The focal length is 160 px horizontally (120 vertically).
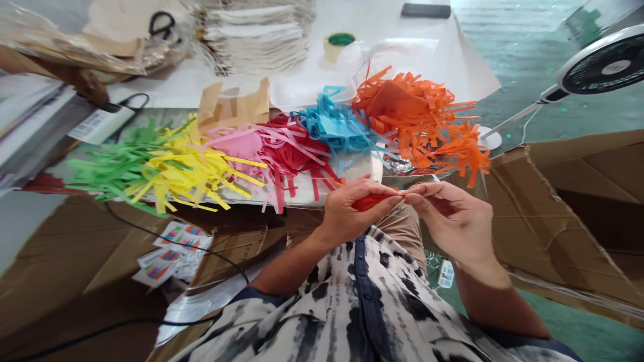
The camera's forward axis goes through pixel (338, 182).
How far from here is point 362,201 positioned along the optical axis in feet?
0.661

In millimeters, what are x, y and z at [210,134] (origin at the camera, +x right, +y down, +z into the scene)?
(-284, -140, 350)

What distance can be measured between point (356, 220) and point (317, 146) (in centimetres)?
23.6

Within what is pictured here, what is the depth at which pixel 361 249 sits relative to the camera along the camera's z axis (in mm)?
441

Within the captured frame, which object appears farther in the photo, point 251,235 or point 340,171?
point 251,235

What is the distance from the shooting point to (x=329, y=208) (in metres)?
0.199

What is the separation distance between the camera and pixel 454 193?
0.584 feet

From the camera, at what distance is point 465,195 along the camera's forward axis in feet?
0.564

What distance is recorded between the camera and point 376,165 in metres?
0.387

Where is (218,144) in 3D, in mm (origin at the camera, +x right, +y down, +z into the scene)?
(-258, -107, 339)

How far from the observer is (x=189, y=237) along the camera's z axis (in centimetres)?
79.3

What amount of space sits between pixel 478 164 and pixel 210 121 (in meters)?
0.625

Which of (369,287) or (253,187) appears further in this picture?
(253,187)

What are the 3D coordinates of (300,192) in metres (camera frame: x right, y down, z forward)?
(-0.085, 0.031, 0.351)

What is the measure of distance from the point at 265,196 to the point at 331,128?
239 millimetres

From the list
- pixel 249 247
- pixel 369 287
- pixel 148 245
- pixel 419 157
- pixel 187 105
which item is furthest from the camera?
pixel 148 245

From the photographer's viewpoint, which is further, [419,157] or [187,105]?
[187,105]

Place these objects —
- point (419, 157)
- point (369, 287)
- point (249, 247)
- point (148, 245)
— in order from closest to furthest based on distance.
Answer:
point (369, 287)
point (419, 157)
point (249, 247)
point (148, 245)

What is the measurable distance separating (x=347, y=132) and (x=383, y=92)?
0.125 meters

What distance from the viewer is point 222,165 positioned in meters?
0.353

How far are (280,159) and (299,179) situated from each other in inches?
2.78

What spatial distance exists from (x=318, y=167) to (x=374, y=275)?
1.077ft

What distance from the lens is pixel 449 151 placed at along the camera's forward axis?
1.124 feet
